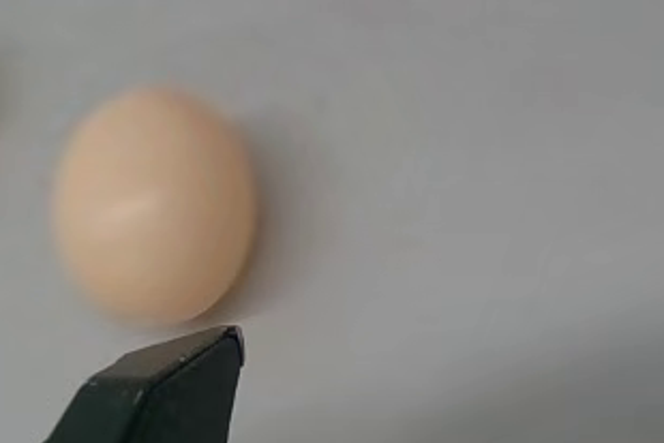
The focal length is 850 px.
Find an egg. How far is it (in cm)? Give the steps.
Location: (153, 202)
Opposite edges: (138, 319), (171, 90)
Apparent size = √((171 - 138)² + (319 - 90)²) = 231 px
Real size ≈ 4.4 cm
Distance = focal length × real size / apparent size = 850 × 4.4 / 231 = 16.2 cm
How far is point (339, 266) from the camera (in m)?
0.17
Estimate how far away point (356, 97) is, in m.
0.18
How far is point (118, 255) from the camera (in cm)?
15.5
